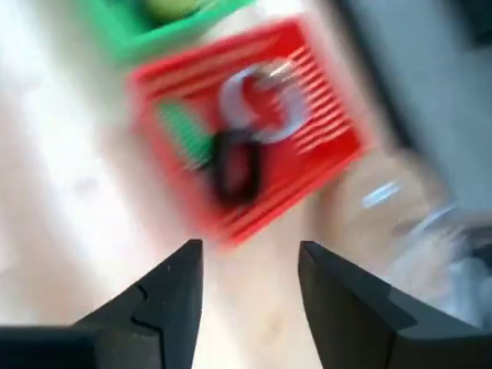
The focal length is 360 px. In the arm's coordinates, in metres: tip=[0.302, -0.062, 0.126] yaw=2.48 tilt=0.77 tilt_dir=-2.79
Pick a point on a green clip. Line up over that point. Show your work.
Green clip: pixel (186, 135)
Spot straight below the gripper: (133, 274)
Error right in the image ≈ 0.023 m
Error up in the image ≈ 0.090 m
Image right, in the arm's axes = (cos(yaw), sin(yaw)) = (cos(2.48), sin(2.48)) = (-0.789, 0.614)
Image up, in the arm's axes = (-sin(yaw), cos(yaw)) = (-0.614, -0.789)
Move = error right × image right + error up × image up = 0.023 × (-0.789, 0.614) + 0.090 × (-0.614, -0.789) = (-0.073, -0.057) m
Goal = tip + move = (0.302, -0.062) + (-0.073, -0.057) = (0.229, -0.119) m
Length of the move = √((-0.073)² + (-0.057)²) = 0.093 m
Lined up before moving (within 0.02 m)? 0.093 ≥ 0.02, so no
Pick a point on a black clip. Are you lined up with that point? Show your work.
Black clip: pixel (234, 171)
Spot straight below the gripper: (133, 274)
Error right in the image ≈ 0.051 m
Error up in the image ≈ 0.065 m
Image right, in the arm's axes = (cos(yaw), sin(yaw)) = (cos(2.48), sin(2.48)) = (-0.789, 0.614)
Image up, in the arm's axes = (-sin(yaw), cos(yaw)) = (-0.614, -0.789)
Move = error right × image right + error up × image up = 0.051 × (-0.789, 0.614) + 0.065 × (-0.614, -0.789) = (-0.080, -0.020) m
Goal = tip + move = (0.302, -0.062) + (-0.080, -0.020) = (0.222, -0.082) m
Length of the move = √((-0.080)² + (-0.020)²) = 0.082 m
Lined up (within 0.02 m)? 0.082 ≥ 0.02, so no
